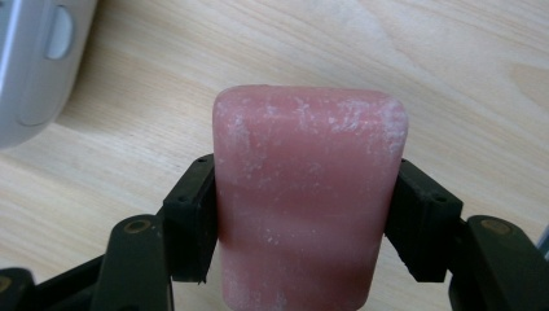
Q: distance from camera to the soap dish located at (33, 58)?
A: Around 10.2 centimetres
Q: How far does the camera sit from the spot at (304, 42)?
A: Around 14.3 centimetres
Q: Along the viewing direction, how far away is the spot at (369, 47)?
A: Around 14.0 centimetres
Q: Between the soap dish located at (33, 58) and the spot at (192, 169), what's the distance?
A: Around 7.5 centimetres
